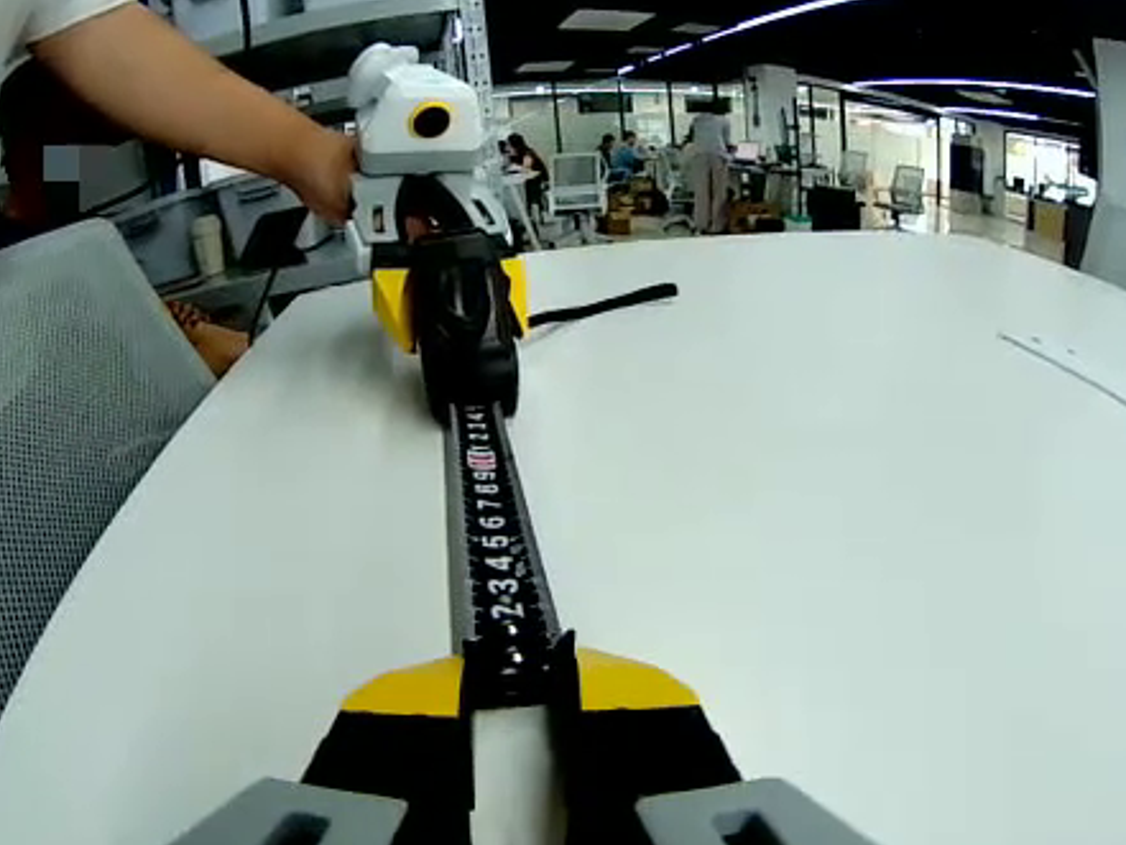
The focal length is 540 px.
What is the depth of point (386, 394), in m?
0.295
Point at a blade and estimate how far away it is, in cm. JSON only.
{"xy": [506, 626], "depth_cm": 12.4}
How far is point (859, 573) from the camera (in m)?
0.135
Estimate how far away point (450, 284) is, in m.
0.245
